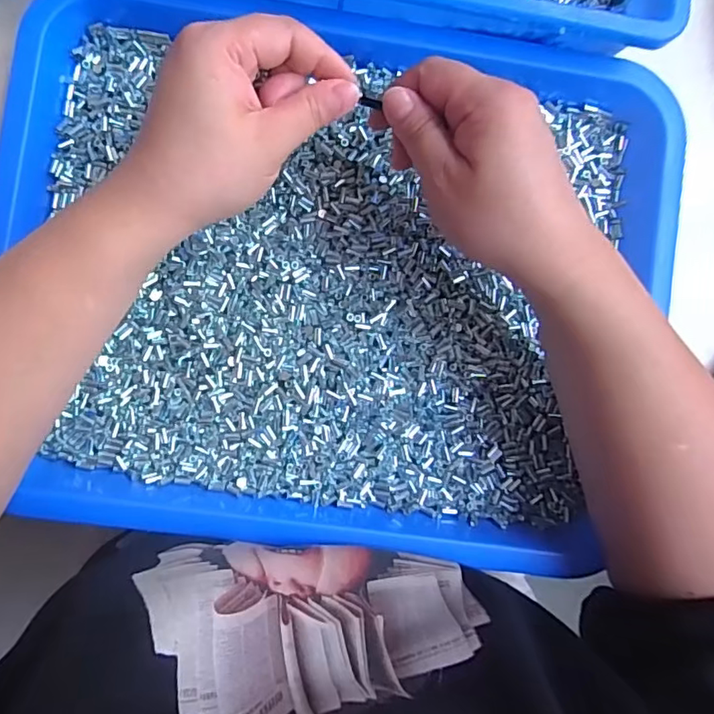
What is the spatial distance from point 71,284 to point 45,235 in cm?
2.9

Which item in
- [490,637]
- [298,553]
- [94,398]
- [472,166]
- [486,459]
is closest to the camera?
[472,166]

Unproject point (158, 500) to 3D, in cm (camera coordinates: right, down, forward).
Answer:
(-11.6, 8.2, 31.0)

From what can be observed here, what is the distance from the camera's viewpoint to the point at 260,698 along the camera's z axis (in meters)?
0.225

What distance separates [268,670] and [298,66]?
260mm

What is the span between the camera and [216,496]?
318mm

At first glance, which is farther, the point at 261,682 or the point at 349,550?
the point at 349,550

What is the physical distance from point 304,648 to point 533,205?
8.52 inches

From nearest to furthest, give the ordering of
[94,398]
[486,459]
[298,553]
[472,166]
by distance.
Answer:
[472,166] → [298,553] → [94,398] → [486,459]

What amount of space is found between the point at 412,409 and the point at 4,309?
0.215 m

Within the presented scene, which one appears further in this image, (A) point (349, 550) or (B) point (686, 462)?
(A) point (349, 550)

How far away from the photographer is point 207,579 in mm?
240

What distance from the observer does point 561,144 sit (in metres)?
0.334

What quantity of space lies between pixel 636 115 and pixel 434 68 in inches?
6.52

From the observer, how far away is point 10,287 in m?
0.214

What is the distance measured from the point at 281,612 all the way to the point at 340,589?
33 mm

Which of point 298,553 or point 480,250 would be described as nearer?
point 480,250

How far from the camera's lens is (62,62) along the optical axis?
0.916ft

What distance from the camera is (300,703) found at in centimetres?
22.8

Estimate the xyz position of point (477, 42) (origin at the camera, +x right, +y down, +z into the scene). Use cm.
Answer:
(7.1, -18.9, 31.1)

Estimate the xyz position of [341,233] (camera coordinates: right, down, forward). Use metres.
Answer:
(-0.010, -0.074, 0.310)

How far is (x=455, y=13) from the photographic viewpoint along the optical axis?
0.306 metres

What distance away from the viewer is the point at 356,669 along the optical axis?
0.246 metres
